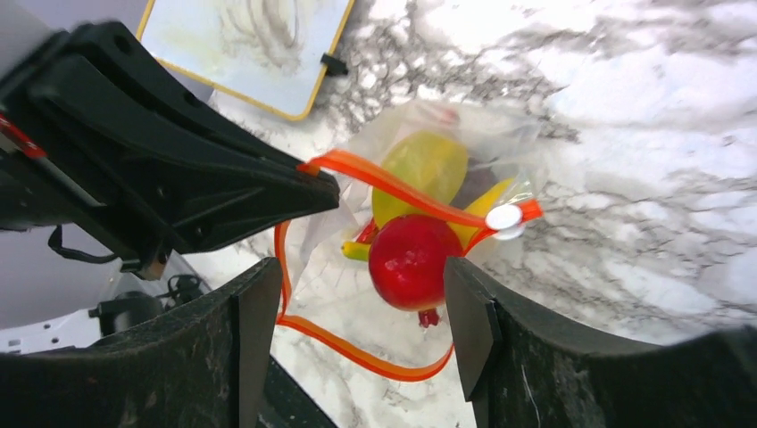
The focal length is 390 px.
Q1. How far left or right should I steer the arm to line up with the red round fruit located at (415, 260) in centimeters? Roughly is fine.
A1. Close to 3 cm right.

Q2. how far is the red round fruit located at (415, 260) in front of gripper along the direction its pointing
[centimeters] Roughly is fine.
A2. Close to 6 cm.

